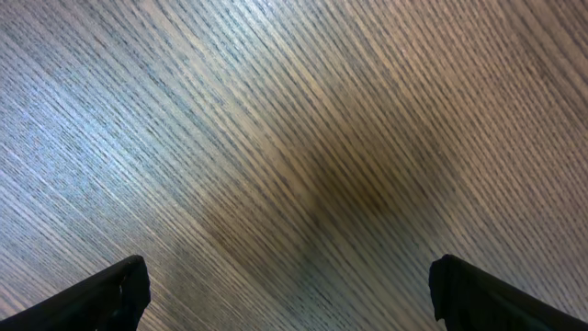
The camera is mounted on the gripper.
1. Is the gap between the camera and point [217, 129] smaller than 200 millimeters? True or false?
true
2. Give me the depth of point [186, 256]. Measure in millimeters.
roughly 124 millimeters
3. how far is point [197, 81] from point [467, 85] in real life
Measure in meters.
roughly 0.097 meters
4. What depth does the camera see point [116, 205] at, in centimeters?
roughly 11.9 centimeters
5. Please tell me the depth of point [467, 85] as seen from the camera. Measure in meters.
roughly 0.107 meters
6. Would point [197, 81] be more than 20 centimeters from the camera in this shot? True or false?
false
